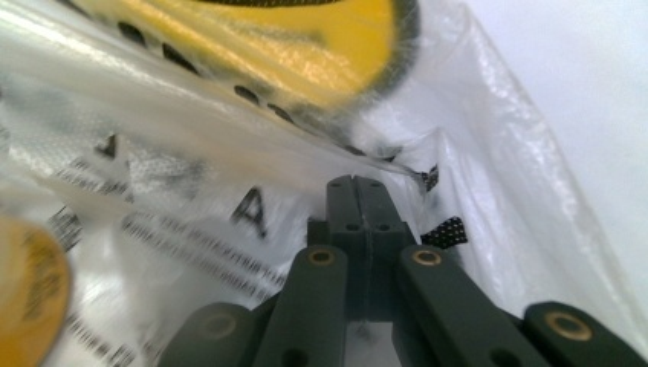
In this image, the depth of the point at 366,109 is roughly 0.129 metres.
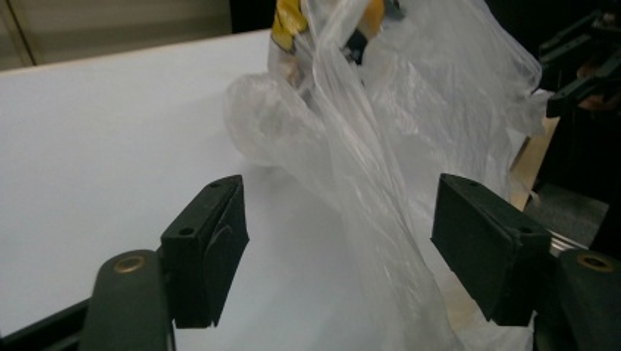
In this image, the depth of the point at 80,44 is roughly 1.347 metres.
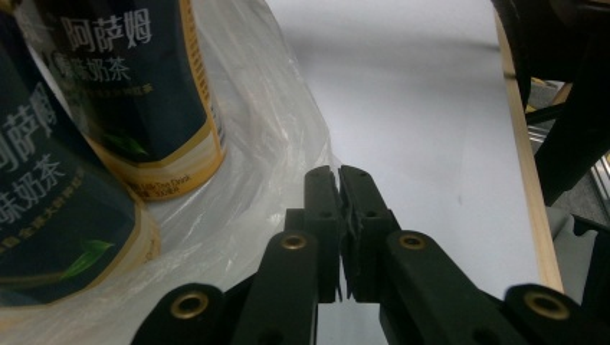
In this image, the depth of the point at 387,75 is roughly 0.232 metres.
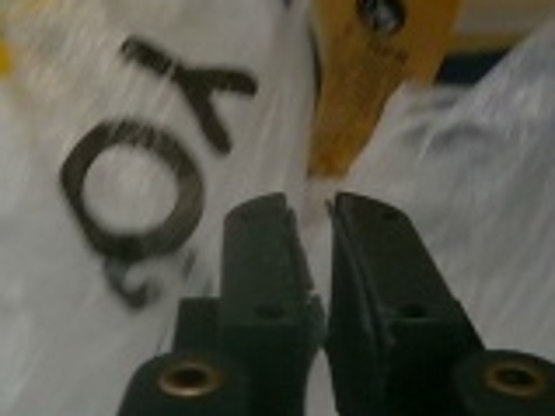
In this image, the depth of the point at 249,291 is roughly 0.083 metres.
